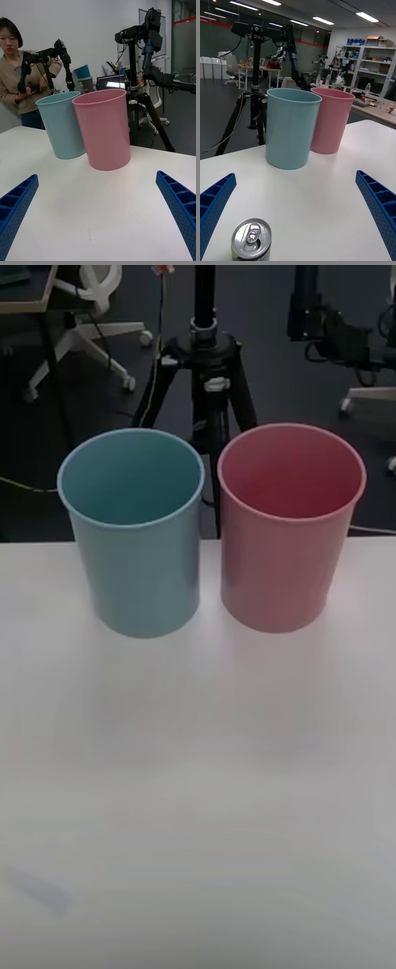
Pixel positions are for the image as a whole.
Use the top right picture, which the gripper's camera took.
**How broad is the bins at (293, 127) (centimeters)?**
14.1 centimeters

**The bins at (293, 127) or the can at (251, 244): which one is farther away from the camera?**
the bins

